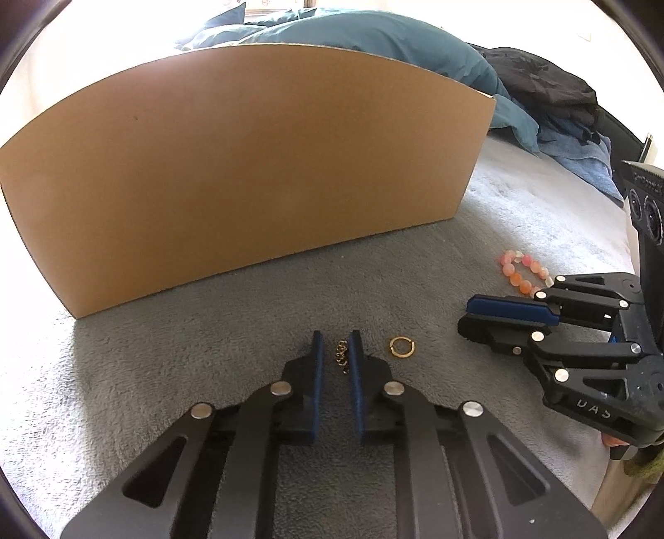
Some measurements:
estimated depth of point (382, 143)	11 cm
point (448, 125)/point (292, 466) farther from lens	point (448, 125)
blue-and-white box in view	0
